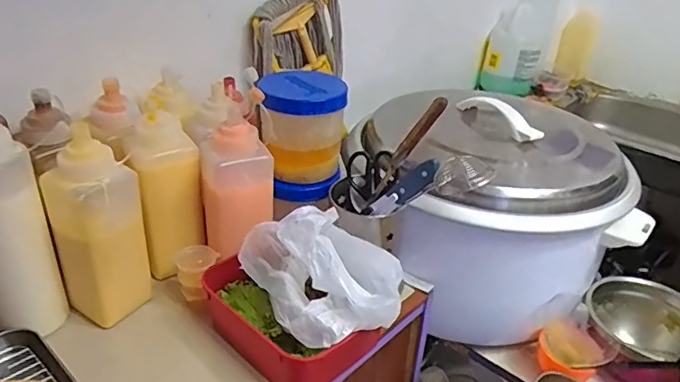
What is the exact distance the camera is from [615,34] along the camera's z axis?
157.4 cm

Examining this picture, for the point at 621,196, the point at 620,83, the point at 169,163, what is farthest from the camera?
the point at 620,83

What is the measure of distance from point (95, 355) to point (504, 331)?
1.854 ft

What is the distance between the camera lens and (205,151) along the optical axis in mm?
650

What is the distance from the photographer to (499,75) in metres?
1.51

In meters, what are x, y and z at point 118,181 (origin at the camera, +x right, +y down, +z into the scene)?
(-0.244, -0.011, 0.570)

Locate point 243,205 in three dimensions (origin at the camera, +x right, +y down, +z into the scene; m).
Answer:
(-0.124, 0.019, 0.668)

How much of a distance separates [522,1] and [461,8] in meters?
0.21

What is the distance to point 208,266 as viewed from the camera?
0.64 m

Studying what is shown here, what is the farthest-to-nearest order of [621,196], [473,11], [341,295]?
[473,11] → [621,196] → [341,295]

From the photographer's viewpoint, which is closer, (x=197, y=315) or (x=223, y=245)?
(x=197, y=315)

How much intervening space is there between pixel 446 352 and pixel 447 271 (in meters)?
0.56

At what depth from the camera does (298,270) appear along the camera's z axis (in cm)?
60.1

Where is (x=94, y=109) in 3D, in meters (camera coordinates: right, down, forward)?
(-0.317, -0.105, 0.670)

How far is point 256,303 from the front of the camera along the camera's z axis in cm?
62.9

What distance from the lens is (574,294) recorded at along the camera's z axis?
0.77m

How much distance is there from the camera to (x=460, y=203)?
678mm

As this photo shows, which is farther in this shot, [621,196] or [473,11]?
[473,11]

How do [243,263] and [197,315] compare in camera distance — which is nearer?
[243,263]

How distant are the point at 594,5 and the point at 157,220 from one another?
147.6 cm

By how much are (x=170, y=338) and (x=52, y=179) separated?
0.23m

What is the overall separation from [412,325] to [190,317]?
0.993 feet

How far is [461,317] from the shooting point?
30.18 inches
